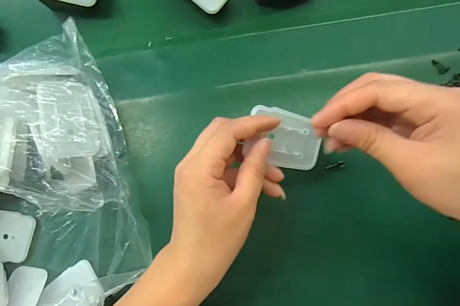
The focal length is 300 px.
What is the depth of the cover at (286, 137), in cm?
24.2
